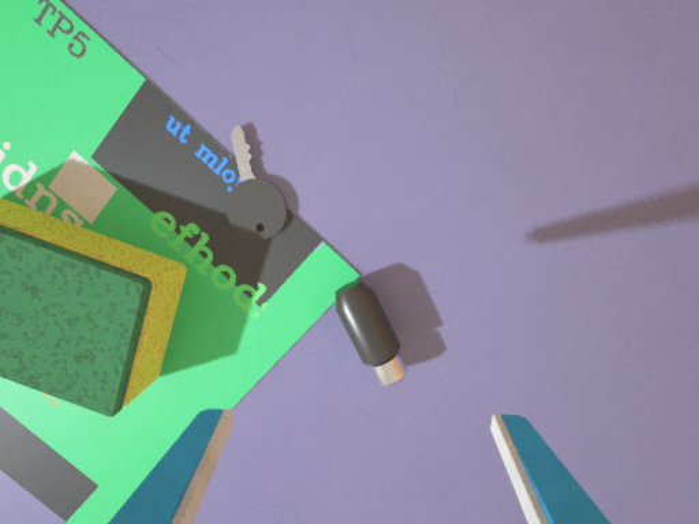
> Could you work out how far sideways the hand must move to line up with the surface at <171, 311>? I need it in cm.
8.9 cm left
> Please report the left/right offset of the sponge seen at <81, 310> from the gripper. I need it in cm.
11.2 cm left
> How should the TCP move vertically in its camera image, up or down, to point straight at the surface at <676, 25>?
up
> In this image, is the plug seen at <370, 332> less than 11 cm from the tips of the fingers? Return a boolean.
true
